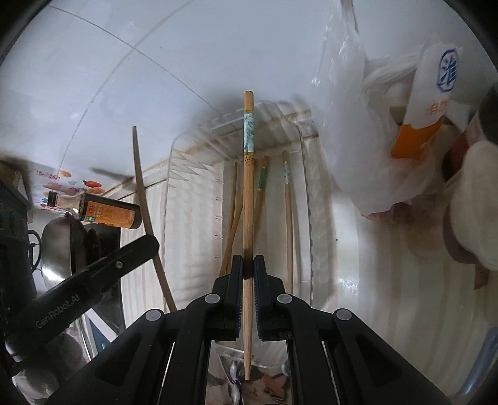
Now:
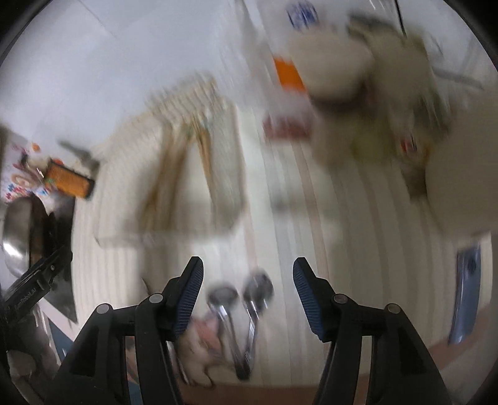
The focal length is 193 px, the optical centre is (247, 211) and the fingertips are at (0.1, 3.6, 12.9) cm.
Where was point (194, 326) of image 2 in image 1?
[262, 378]
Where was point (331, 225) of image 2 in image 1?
[407, 311]
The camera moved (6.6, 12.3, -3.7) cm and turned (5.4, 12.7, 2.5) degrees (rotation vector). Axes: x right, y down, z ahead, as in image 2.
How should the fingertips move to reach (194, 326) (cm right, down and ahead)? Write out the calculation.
Same point in image 1: (262, 378)
Lens distortion: too large to triangulate
Depth by eye ≈ 23.3 cm
Right of the camera ≈ -7.6 cm
Down from the camera ≈ 16.5 cm
From the fingertips = (right, down, depth) − fingertips = (-7.6, 16.5, 23.3) − (0.1, 3.6, 12.9) = (-7.7, 12.9, 10.4) cm
If I closed now, would that point be between the fingertips? no
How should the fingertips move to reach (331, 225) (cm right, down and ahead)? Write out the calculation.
Same point in image 1: (407, 311)
Lens distortion: too large to triangulate
Depth by eye ≈ 21.7 cm
Right of the camera ≈ 10.1 cm
Down from the camera ≈ 1.6 cm
From the fingertips = (right, down, depth) − fingertips = (10.1, 1.6, 21.7) − (0.1, 3.6, 12.9) = (10.0, -2.0, 8.8) cm
If I closed now, would that point be between the fingertips? no
